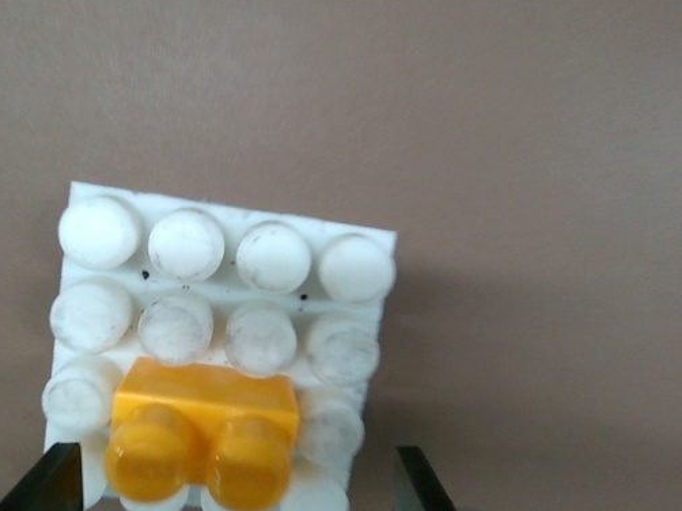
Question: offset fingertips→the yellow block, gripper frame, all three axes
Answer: Left 1.0 centimeters, up 0.6 centimeters, forward 0.9 centimeters

